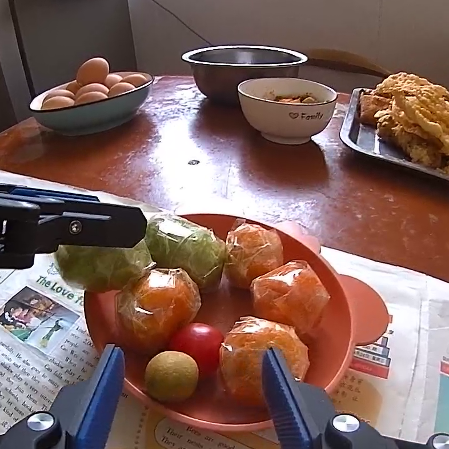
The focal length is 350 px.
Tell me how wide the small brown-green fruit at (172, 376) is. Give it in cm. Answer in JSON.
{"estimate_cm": 2.4}
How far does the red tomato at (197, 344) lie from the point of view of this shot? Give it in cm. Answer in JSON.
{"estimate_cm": 16.5}
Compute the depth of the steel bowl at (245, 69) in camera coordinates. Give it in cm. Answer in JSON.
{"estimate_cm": 39.9}
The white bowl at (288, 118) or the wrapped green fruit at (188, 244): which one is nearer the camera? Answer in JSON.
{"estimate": "wrapped green fruit"}
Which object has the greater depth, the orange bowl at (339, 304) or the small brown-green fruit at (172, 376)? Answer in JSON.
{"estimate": "orange bowl"}
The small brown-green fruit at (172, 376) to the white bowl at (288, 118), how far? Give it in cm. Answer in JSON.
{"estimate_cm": 29.1}
